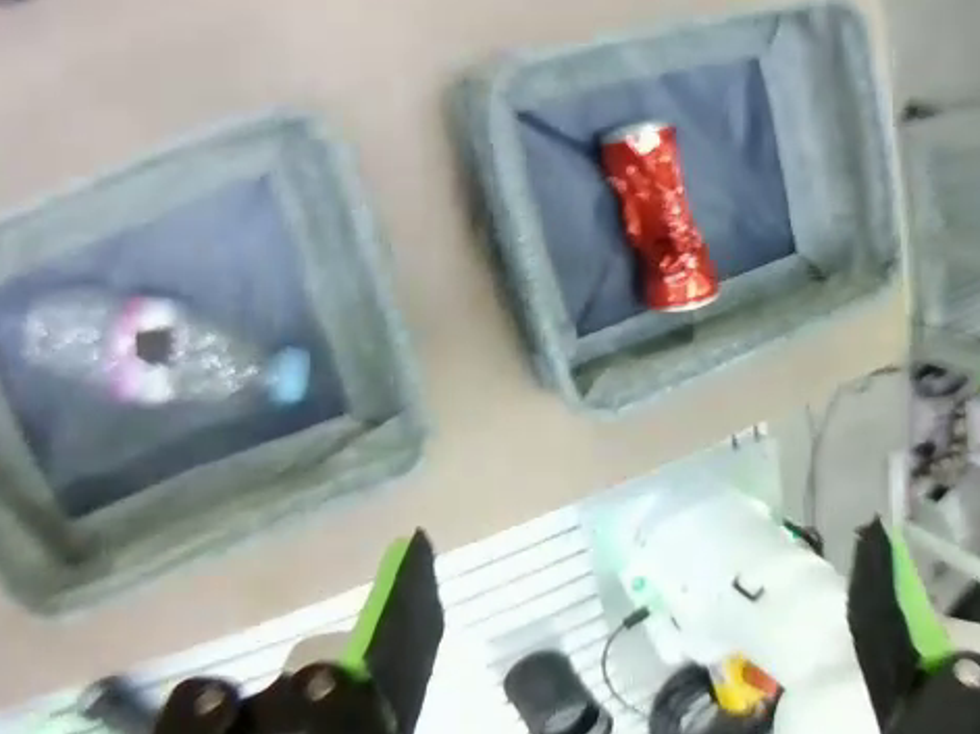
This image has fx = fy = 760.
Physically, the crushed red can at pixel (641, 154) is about 126 millimeters in length.
